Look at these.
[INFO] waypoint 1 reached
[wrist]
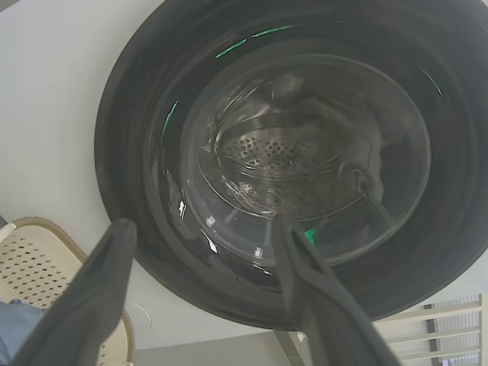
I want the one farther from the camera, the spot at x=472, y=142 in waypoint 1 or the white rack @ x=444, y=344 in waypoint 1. white rack @ x=444, y=344 in waypoint 1
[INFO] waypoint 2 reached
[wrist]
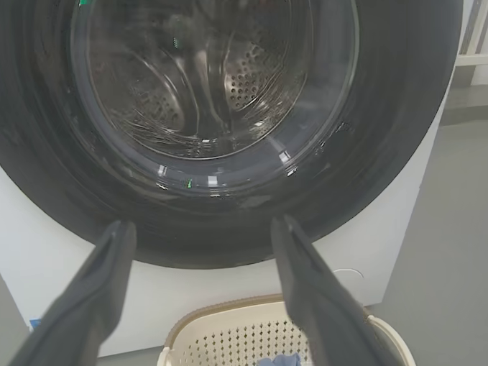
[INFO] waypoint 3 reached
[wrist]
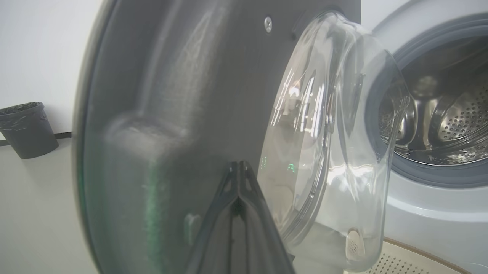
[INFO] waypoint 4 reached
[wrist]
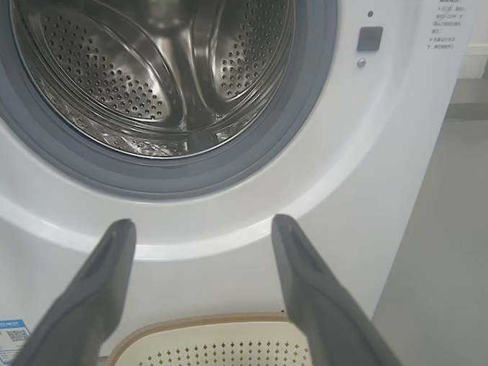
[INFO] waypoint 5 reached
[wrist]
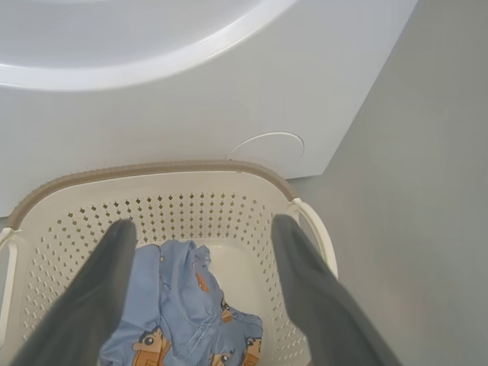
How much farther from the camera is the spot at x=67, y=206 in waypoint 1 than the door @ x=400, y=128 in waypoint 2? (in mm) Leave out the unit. 71
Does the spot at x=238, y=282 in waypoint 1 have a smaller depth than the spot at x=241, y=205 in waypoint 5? No
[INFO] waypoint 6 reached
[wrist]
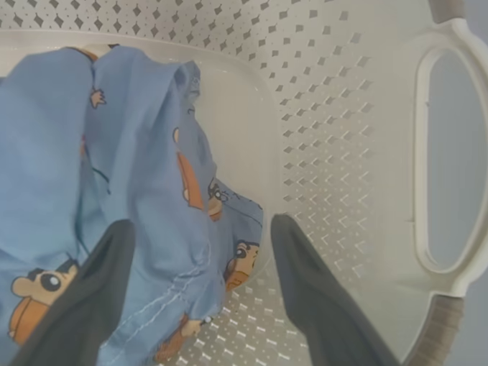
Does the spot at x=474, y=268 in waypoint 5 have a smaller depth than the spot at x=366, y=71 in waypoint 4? No
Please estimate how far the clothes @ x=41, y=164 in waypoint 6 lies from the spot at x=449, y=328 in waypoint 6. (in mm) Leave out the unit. 168
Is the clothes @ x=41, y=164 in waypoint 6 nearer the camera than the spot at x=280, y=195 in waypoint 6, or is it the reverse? clothes @ x=41, y=164 in waypoint 6
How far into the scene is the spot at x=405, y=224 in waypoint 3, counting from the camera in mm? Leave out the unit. 432
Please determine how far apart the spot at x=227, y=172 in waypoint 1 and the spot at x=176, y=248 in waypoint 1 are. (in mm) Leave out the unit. 121
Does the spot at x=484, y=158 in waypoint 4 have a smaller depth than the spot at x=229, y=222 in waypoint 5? No
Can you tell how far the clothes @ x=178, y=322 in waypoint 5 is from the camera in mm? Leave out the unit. 292
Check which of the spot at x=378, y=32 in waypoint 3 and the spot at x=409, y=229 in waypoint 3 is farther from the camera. spot at x=409, y=229 in waypoint 3
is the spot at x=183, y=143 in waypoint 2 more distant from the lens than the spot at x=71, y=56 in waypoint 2 Yes
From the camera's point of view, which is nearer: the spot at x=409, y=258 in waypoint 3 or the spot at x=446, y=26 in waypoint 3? spot at x=446, y=26 in waypoint 3
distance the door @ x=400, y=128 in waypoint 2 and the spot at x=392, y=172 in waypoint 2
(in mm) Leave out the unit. 54
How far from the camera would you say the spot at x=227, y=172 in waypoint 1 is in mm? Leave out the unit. 484
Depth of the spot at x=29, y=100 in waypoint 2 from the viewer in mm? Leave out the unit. 302
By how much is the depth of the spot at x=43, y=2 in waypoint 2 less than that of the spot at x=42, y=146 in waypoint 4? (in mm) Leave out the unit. 49
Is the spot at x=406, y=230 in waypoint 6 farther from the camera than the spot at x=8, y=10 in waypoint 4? No
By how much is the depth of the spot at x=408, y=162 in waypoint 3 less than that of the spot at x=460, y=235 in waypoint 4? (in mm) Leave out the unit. 346
